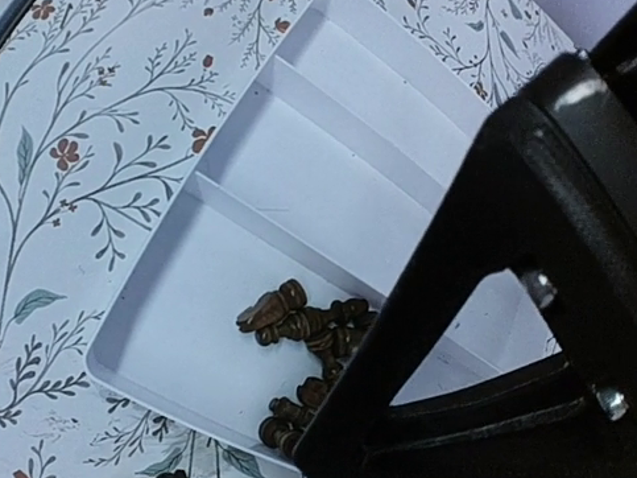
If you measured straight from point (433,468) to point (50,40) with a ruler, what would you get in cm? Roughly is fine. Reply in plain English.
Around 26 centimeters, point to point.

is point (433,468) more distant from the lens than point (145,270)
Return a boolean.
False

Which has more distance from the camera: point (50,40) or point (398,200)? Reply in plain English.
Point (398,200) is further away.

For this image, is the camera closer to point (383,427) or not, when compared with point (255,1)? Return a boolean.
True

Depth reading at point (110,349) in cm? Roughly is fine. Reply in plain English.
Looks like 20 centimeters.

